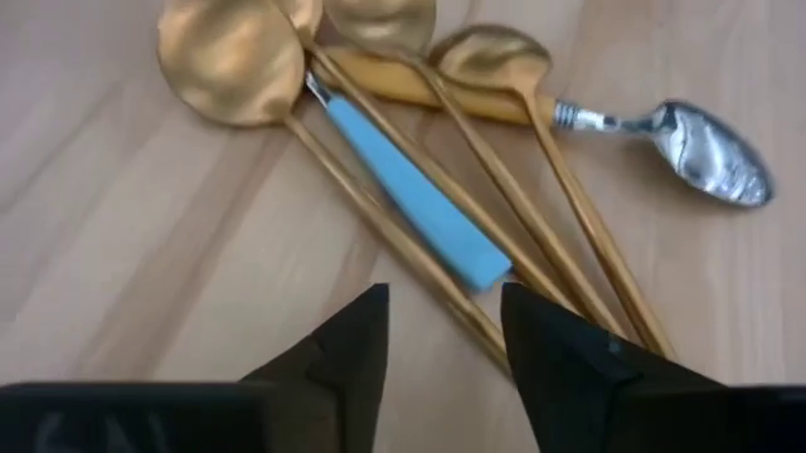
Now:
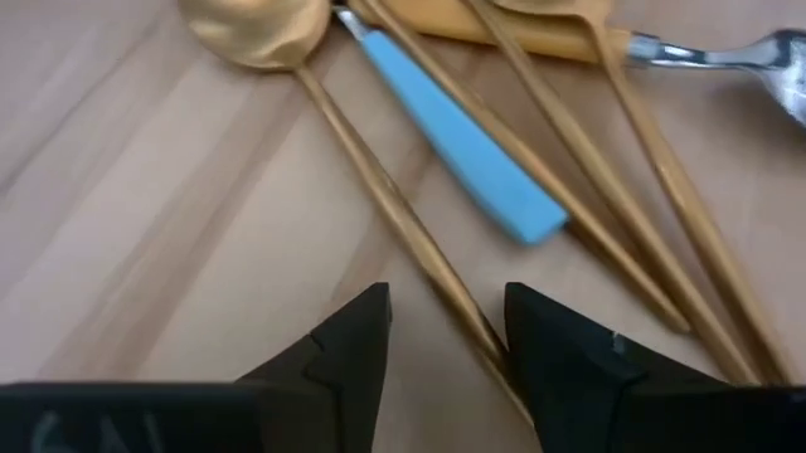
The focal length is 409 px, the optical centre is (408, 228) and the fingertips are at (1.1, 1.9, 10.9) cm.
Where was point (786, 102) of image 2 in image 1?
[673, 161]
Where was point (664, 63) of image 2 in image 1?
[582, 125]
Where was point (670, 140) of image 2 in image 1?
[585, 191]
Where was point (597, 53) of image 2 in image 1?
[529, 118]
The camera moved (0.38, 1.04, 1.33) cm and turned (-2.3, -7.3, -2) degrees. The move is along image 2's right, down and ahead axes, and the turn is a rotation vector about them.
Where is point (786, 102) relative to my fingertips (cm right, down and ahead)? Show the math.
Same point in image 1: (673, 161)
Lens distortion: small
With the camera's turn undone = (673, 161) rotated by (2.3, 7.3, 2) degrees = (759, 148)
Shift in y = 148 - 102 = 46 px
Pixels from centre = 148 - 228 = -80 px
Depth = (focal length * move down - pixels from centre * move ahead) / shift = (409 * 1.04 - (-80) * 1.33) / 46 = (425.36 - (-106.4)) / 46 = 531.76 / 46 = 11.6 cm
Right of the camera ≈ 10.9 cm
Down from the camera ≈ -3.6 cm
Offset = (right, down, depth) - fingertips = (10.9, -3.6, 11.6) - (1.1, 1.9, 10.9) = (9.8, -5.5, 0.7) cm
Between the fingers? no
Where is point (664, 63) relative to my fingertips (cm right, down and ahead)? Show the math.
Same point in image 1: (582, 125)
Lens distortion: small
With the camera's turn undone = (582, 125) rotated by (2.3, 7.3, 2) degrees = (654, 107)
Shift in y = 107 - 63 = 44 px
Pixels from centre = 107 - 228 = -121 px
Depth = (focal length * move down - pixels from centre * move ahead) / shift = (409 * 1.04 - (-121) * 1.33) / 44 = (425.36 - (-160.93)) / 44 = 586.29 / 44 = 13.3 cm
Right of the camera ≈ 8.4 cm
Down from the camera ≈ -5.5 cm
Offset = (right, down, depth) - fingertips = (8.4, -5.5, 13.3) - (1.1, 1.9, 10.9) = (7.3, -7.4, 2.4) cm
Between the fingers? no
